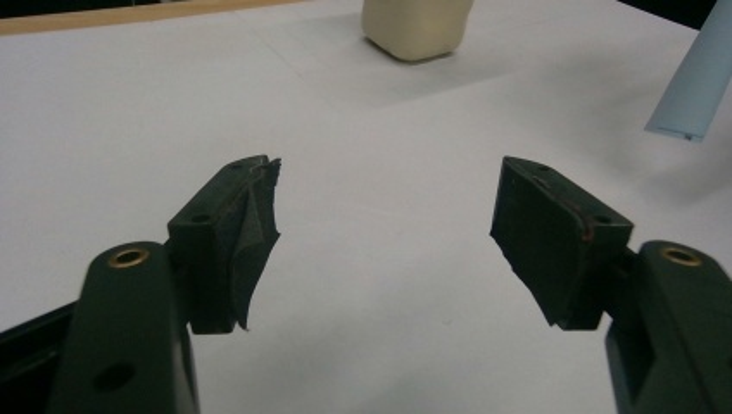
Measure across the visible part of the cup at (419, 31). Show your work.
True size ≈ 9.3 cm
Edges: (363, 31), (463, 31)
Size in the image = 463 - 363 = 100 px
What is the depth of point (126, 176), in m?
0.215
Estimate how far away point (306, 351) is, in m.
0.157
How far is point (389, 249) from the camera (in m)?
0.198
